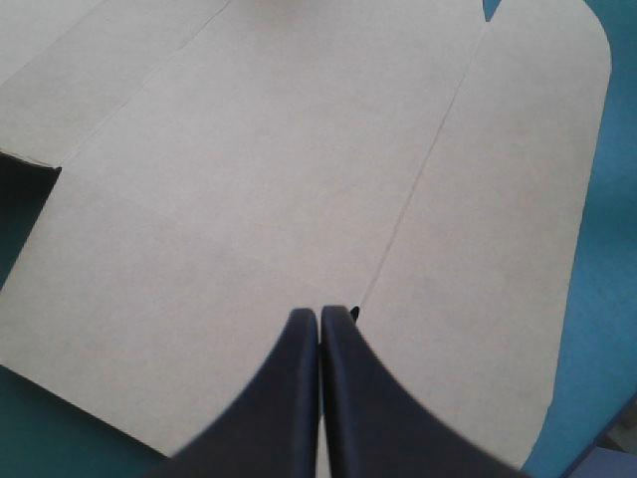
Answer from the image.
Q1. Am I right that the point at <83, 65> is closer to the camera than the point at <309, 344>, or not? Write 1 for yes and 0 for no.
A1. 0

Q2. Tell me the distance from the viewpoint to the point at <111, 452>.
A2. Roughly 20.1 centimeters.

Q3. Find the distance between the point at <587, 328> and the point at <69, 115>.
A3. roughly 29.9 centimeters

